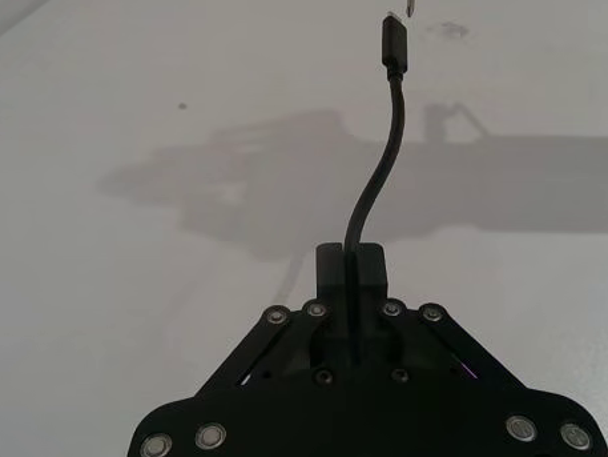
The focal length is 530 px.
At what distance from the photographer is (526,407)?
0.347 feet

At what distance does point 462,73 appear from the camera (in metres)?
0.334

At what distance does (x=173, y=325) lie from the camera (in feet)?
0.874

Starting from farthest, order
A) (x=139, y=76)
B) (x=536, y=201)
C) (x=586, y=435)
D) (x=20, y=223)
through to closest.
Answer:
(x=139, y=76)
(x=20, y=223)
(x=536, y=201)
(x=586, y=435)

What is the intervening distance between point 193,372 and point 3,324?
4.51 inches

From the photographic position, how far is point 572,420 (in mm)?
103

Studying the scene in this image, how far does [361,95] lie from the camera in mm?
338

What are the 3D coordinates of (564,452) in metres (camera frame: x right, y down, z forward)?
(0.049, 0.042, 0.096)

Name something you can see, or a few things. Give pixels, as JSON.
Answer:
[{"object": "plug", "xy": [395, 40]}, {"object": "cable", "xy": [378, 176]}]

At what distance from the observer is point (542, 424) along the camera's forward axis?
0.334 ft

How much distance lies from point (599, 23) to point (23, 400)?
413mm

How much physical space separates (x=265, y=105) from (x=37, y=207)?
15.4 cm

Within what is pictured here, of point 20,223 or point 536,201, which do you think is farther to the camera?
point 20,223

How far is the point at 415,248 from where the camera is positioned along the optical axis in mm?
265

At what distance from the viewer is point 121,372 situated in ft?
0.851

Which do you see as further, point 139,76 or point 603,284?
point 139,76

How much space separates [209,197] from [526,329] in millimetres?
184

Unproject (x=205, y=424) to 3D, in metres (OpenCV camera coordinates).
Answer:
(-0.019, 0.039, 0.106)
